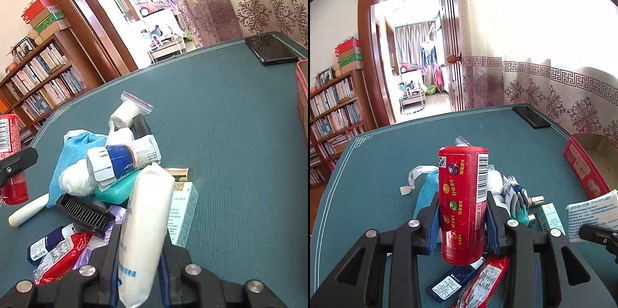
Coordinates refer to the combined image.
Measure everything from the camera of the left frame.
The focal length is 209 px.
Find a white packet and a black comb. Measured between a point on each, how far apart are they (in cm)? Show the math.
White packet: at (143, 237), depth ≈ 7.4 cm
Black comb: at (86, 214), depth ≈ 20.2 cm
Offset in the image plane ≈ 5.6 cm
Depth offset = 20.2 - 7.4 = 12.8 cm
Distance = √(offset in the image plane² + depth offset²) = √(5.6² + 12.8²) = 14.0 cm
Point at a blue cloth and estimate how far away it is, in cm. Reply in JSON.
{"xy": [75, 153], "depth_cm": 27.5}
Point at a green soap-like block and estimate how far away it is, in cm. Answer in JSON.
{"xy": [117, 190], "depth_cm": 20.5}
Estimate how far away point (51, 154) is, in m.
0.451
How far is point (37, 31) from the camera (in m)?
1.140
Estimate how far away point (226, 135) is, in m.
0.233
